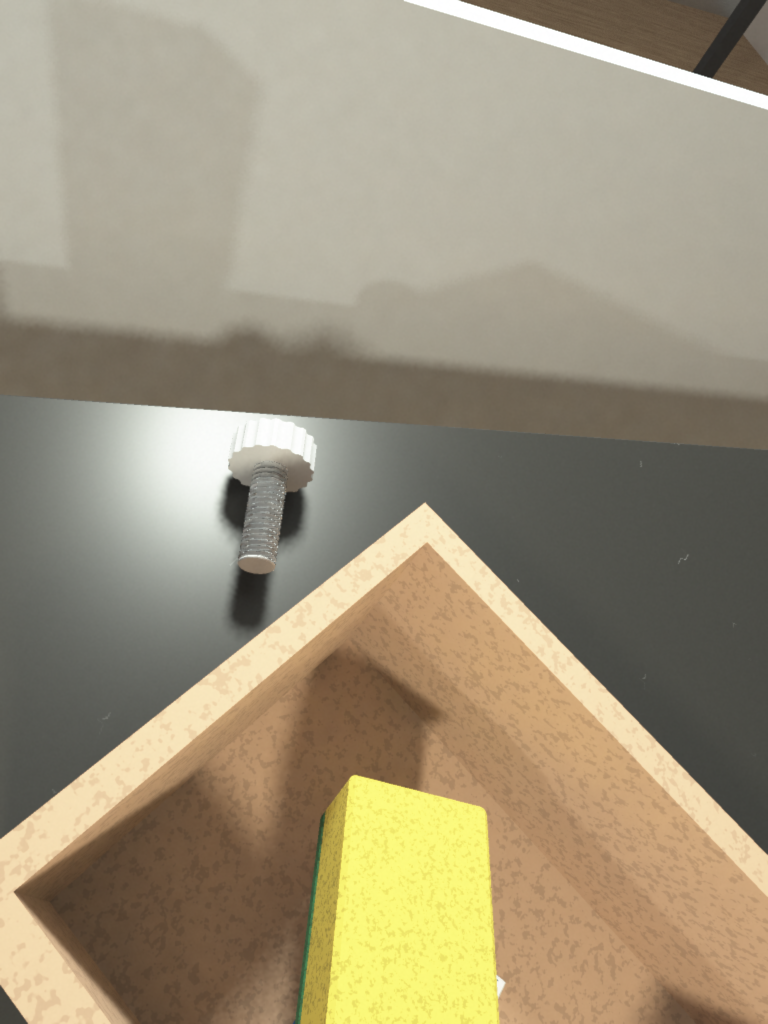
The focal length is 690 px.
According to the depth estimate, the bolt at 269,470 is 14.8in from the camera.
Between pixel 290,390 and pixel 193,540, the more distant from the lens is pixel 290,390.
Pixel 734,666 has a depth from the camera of 17.9in.
